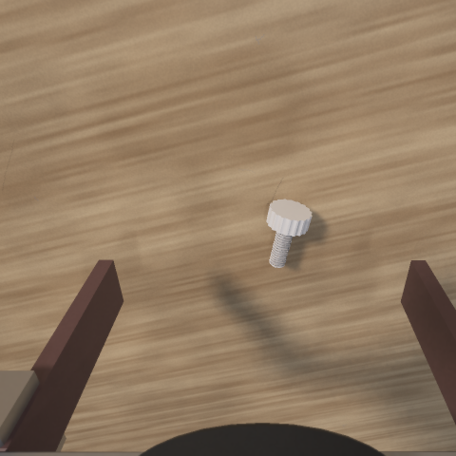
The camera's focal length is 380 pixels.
Prompt: sideways + vertical offset from gripper axis to the spot at pixel (374, 316)
Use millimetres.
Response: right 64 millimeters; down 67 millimeters

Prompt: What's the left-right and up-down distance between where the gripper is pointing and the bolt at (287, 224) in millimetres?
Response: right 10 millimeters; up 7 millimeters

Prompt: I'm aiming for the spot at pixel (203, 216): left or right from here?
Response: left

Prompt: Which way and how far, on each of its three axes, should the hand travel to reach the spot at pixel (325, 1) in millimetres?
Response: right 22 millimeters; up 88 millimeters; forward 48 millimeters

Prompt: how much further forward from the gripper tips to the bolt at (287, 224)
Use millimetres.
Response: 28 millimeters

